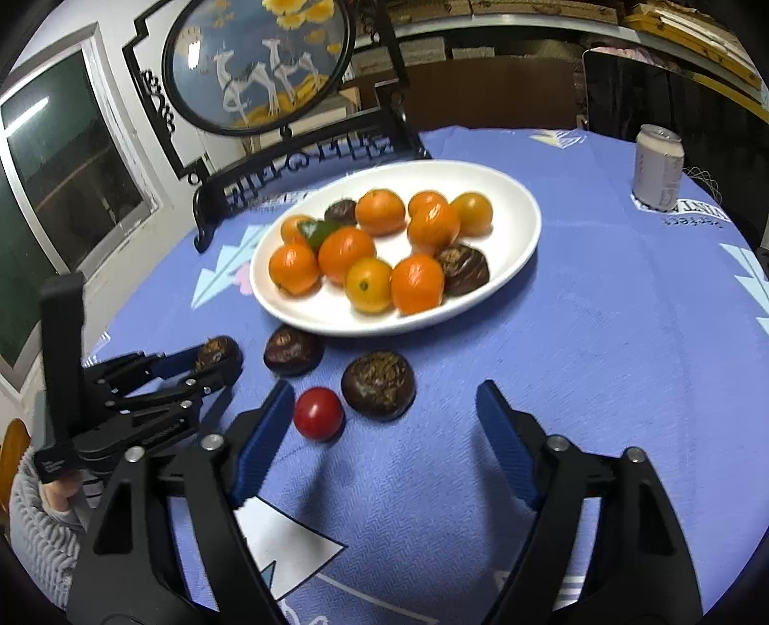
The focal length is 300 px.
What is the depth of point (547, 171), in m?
0.310
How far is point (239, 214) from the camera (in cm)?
45.3
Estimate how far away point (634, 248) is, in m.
0.190
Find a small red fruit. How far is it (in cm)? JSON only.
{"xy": [318, 413], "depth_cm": 14.8}
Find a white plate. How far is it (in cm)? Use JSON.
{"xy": [327, 313], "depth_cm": 21.8}
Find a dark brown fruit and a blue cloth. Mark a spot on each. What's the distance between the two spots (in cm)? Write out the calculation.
Dark brown fruit: at (378, 382), depth ≈ 15.2 cm
Blue cloth: at (631, 332), depth ≈ 14.5 cm
Difference across the image ≈ 16.8 cm
Depth difference = 15.2 - 14.5 = 0.7 cm
Total distance = sqrt(difference across the image^2 + depth difference^2) = sqrt(16.8^2 + 0.7^2) = 16.8 cm
